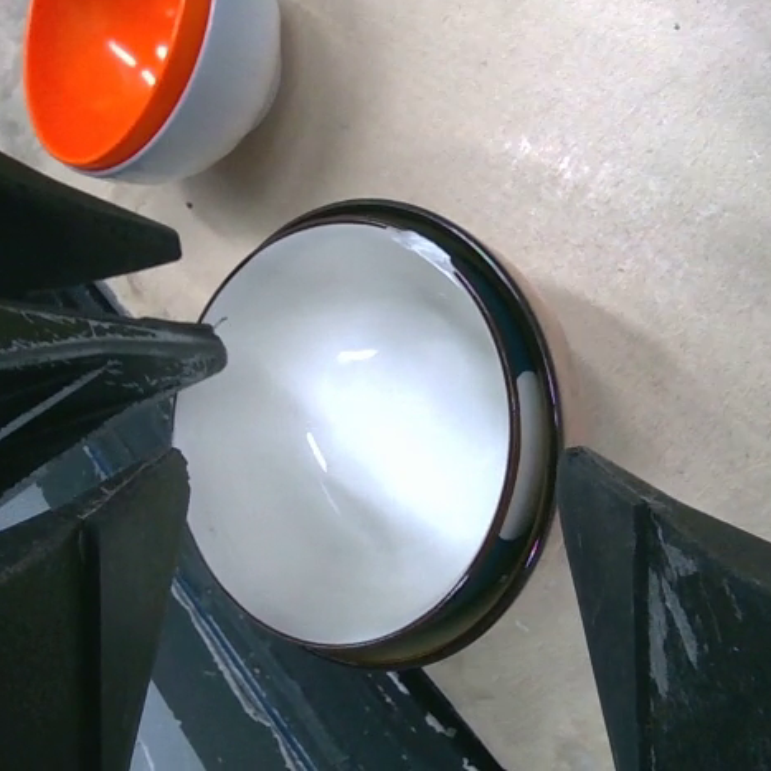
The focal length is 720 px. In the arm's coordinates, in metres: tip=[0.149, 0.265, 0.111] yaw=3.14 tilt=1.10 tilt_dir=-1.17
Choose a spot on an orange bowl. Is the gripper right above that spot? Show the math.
Orange bowl: at (116, 28)
Where the gripper would land: (566, 450)
Error right in the image ≈ -0.167 m
Error up in the image ≈ 0.173 m
Image right, in the arm's axes = (cos(yaw), sin(yaw)) = (cos(3.14), sin(3.14)) = (-1.000, 0.002)
Image up, in the arm's axes = (-sin(yaw), cos(yaw)) = (-0.002, -1.000)
Move = error right · image right + error up · image up = -0.167 · (-1.000, 0.002) + 0.173 · (-0.002, -1.000) = (0.167, -0.173) m
New position = tip + move = (0.149, 0.265) + (0.167, -0.173) = (0.316, 0.092) m
Length of the move = √(0.167² + (-0.173)²) = 0.240 m
Lined up (within 0.02 m)? 0.240 ≥ 0.02, so no
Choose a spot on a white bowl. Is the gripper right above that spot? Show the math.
White bowl: at (233, 86)
Where the gripper would land: (566, 450)
Error right in the image ≈ -0.100 m
Error up in the image ≈ 0.130 m
Image right, in the arm's axes = (cos(yaw), sin(yaw)) = (cos(3.14), sin(3.14)) = (-1.000, 0.002)
Image up, in the arm's axes = (-sin(yaw), cos(yaw)) = (-0.002, -1.000)
Move = error right · image right + error up · image up = -0.100 · (-1.000, 0.002) + 0.130 · (-0.002, -1.000) = (0.100, -0.130) m
New position = tip + move = (0.149, 0.265) + (0.100, -0.130) = (0.249, 0.135) m
Length of the move = √(0.100² + (-0.130)²) = 0.164 m
Lined up (within 0.02 m)? 0.164 ≥ 0.02, so no
